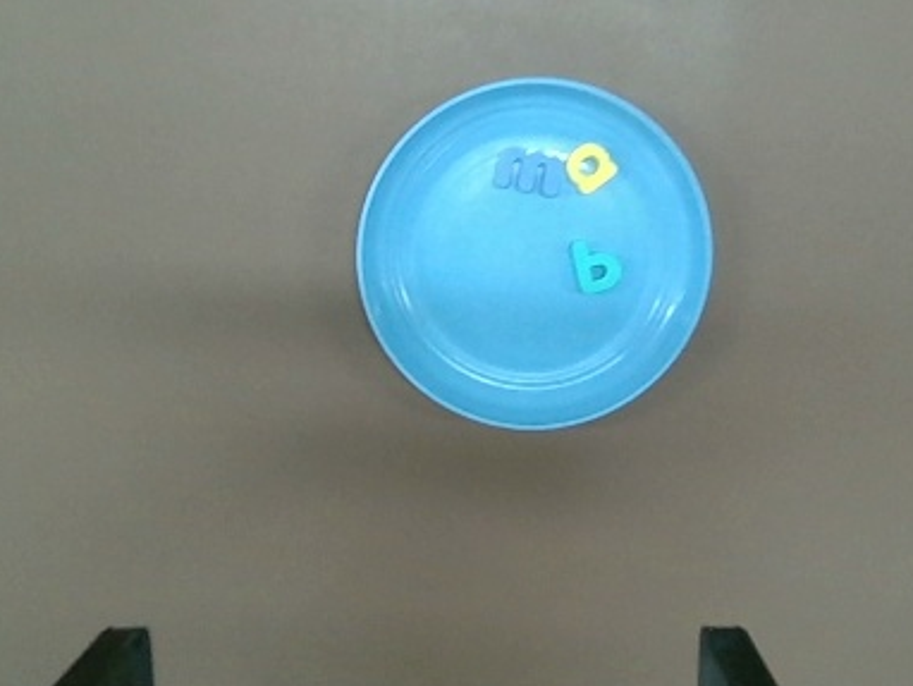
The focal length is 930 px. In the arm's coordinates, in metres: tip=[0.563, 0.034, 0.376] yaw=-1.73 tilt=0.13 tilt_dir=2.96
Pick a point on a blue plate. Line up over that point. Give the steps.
Blue plate: at (460, 314)
Where the gripper would land: (471, 266)
Gap right in the picture ~ -0.008 m
Gap up in the picture ~ -0.028 m
Picture right, in the arm's axes = (cos(yaw), sin(yaw)) = (cos(-1.73), sin(-1.73)) = (-0.159, -0.987)
Picture up, in the arm's axes = (-sin(yaw), cos(yaw)) = (0.987, -0.159)
Move = gap right * picture right + gap up * picture up = -0.008 * (-0.159, -0.987) + (-0.028) * (0.987, -0.159) = (-0.026, 0.012) m
New position = tip + move = (0.563, 0.034) + (-0.026, 0.012) = (0.537, 0.046) m
Distance to move = sqrt((-0.026)**2 + 0.012**2) = 0.029 m
Lined up to begin with (within 0.02 m)? 0.029 >= 0.02, so no
